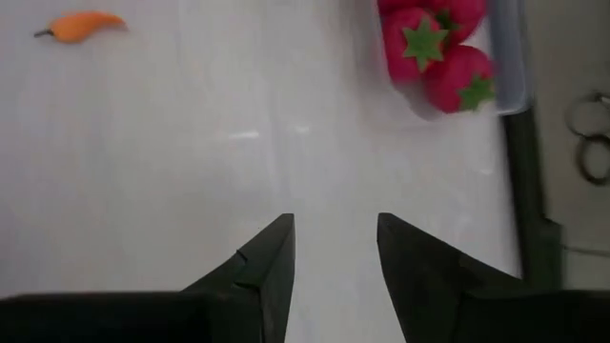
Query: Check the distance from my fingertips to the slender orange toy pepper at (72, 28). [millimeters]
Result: 283 millimeters.
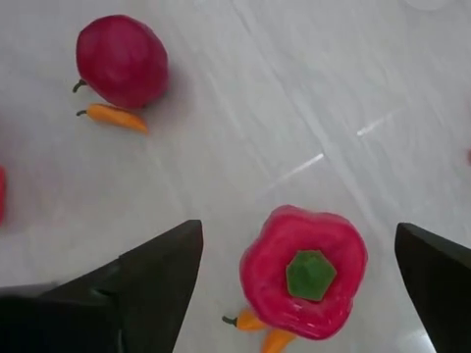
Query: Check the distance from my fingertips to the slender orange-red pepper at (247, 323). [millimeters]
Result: 155 millimeters.
